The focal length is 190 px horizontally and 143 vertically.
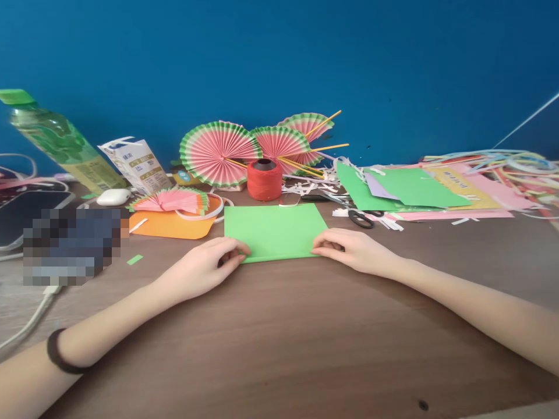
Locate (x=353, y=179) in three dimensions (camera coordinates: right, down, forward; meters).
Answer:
(0.164, -0.088, 0.422)

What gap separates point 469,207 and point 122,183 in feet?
2.299

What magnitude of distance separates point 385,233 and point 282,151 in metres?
0.273

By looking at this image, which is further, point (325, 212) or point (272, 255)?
point (325, 212)

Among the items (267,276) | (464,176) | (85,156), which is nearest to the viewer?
(267,276)

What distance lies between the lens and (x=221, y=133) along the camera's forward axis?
316 millimetres

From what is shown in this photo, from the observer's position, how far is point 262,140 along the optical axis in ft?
1.117

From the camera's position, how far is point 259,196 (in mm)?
356

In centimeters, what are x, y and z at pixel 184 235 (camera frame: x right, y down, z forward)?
(-15.1, 5.4, 29.0)

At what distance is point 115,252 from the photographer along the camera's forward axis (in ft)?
0.921

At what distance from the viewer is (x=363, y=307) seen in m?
0.222

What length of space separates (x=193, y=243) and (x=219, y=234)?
4.3 centimetres

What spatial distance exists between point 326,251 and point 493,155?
562 millimetres

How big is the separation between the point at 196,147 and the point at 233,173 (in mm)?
85

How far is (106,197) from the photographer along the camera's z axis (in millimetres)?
338

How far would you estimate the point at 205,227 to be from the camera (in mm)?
303

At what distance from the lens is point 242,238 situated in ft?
0.954

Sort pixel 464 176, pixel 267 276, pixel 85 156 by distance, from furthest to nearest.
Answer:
pixel 464 176 → pixel 85 156 → pixel 267 276

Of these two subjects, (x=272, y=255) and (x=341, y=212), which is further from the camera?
(x=341, y=212)

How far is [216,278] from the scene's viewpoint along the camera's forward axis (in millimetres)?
212

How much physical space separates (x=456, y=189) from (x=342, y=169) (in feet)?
0.803

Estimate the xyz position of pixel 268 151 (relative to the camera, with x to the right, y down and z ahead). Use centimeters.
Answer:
(-2.2, -14.8, 35.9)

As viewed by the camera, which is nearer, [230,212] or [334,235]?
[334,235]
